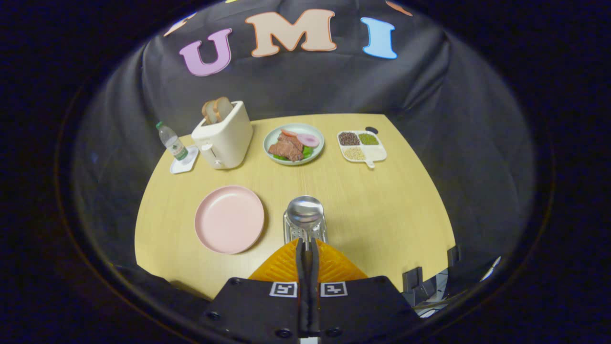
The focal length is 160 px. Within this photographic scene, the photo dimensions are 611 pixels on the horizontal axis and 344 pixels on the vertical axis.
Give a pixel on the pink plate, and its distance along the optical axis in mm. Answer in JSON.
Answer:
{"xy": [229, 218], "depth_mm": 367}

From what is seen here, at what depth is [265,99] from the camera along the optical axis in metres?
0.622

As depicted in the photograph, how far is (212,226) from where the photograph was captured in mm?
347

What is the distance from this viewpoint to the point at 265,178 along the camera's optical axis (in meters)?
0.462

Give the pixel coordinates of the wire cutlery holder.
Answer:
(292, 230)

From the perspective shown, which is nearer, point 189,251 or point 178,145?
point 189,251

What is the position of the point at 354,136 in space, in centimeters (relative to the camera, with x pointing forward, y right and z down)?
(55.5, 17.6, -18.0)

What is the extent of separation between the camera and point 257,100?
62.1cm

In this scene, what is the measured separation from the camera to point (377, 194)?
42.2 cm

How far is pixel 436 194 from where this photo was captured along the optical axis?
1.358 feet

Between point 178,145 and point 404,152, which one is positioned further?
point 404,152

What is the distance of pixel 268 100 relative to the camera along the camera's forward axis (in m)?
0.629

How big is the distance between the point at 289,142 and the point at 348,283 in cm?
49.1

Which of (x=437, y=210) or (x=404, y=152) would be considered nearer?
(x=437, y=210)

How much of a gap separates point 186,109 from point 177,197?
562 millimetres

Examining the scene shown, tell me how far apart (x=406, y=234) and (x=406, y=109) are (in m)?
0.695

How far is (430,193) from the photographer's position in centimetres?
41.6

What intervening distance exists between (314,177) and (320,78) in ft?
1.647

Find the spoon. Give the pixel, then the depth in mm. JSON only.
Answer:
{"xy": [305, 211], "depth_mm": 161}

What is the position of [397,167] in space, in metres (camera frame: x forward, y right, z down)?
(0.489, 0.317, -0.042)
